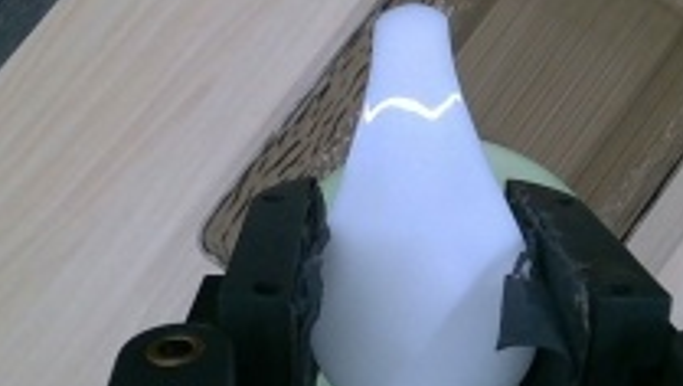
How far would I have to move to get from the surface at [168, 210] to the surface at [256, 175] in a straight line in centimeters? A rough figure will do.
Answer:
10
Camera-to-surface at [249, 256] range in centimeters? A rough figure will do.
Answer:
9
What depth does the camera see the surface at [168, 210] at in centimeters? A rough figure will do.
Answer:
41
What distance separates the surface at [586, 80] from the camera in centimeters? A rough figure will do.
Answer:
39
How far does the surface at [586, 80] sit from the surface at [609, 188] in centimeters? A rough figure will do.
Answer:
6
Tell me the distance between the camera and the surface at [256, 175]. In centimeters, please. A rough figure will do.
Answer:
33
